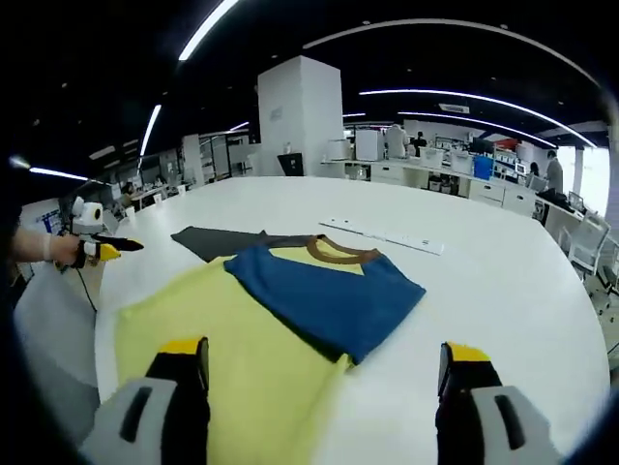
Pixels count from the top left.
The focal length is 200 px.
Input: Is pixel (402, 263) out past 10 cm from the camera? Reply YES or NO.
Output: YES
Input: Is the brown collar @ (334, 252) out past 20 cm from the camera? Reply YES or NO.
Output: YES
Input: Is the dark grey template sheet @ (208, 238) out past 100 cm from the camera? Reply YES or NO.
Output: NO
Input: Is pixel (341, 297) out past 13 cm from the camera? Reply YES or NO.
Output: YES
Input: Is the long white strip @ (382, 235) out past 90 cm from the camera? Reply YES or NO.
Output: NO
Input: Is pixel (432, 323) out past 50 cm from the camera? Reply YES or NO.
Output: NO
